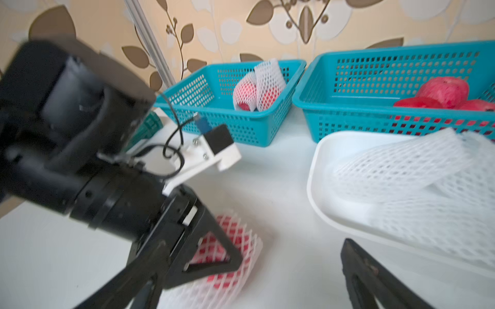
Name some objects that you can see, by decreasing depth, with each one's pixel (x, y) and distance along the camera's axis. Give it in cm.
teal plastic basket: [208, 92], 61.0 cm
white foam net: [244, 95], 45.1 cm
teal plastic basket: [356, 90], 45.0 cm
white foam net: [270, 82], 41.5 cm
white plastic tray: [350, 217], 24.2 cm
white foam net: [390, 172], 21.9 cm

